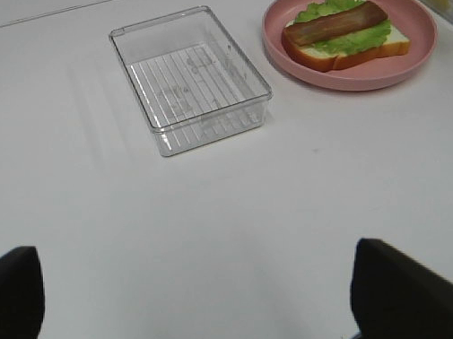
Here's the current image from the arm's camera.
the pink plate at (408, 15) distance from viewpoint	58 cm
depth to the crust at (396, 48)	54 cm
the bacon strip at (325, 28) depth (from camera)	55 cm
